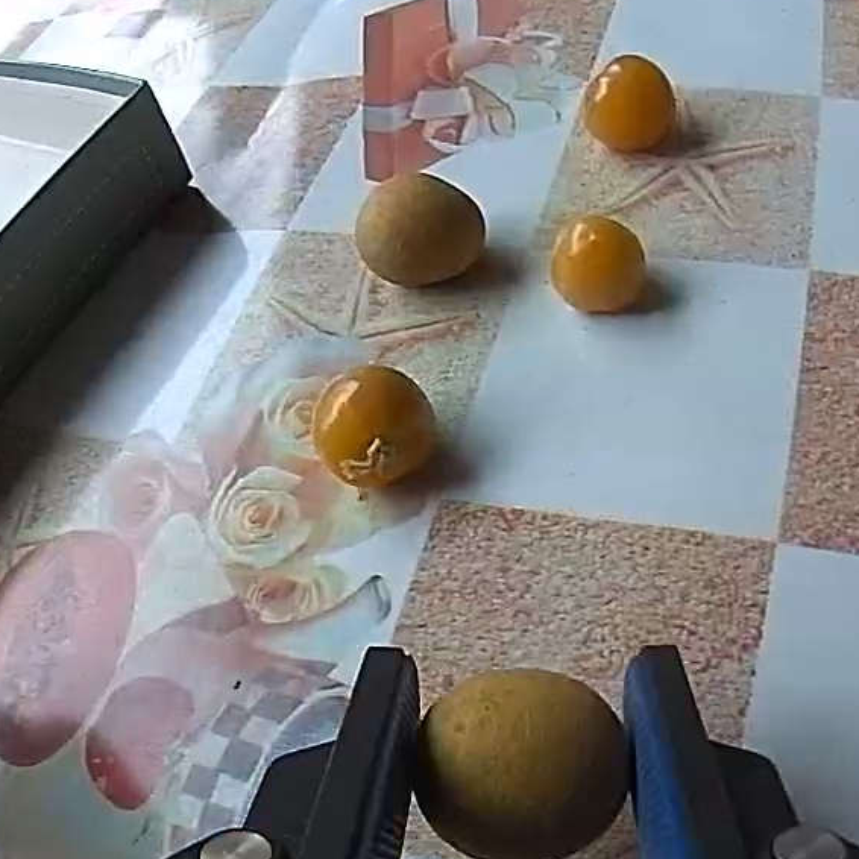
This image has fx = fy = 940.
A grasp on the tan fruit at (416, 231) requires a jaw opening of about 1.1 inches.
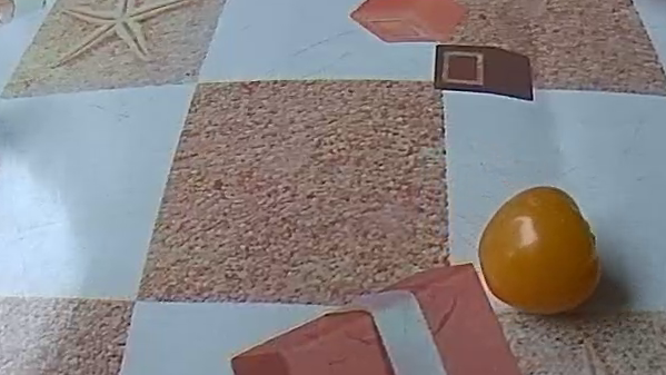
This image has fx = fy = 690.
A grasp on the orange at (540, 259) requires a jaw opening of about 0.8 inches.
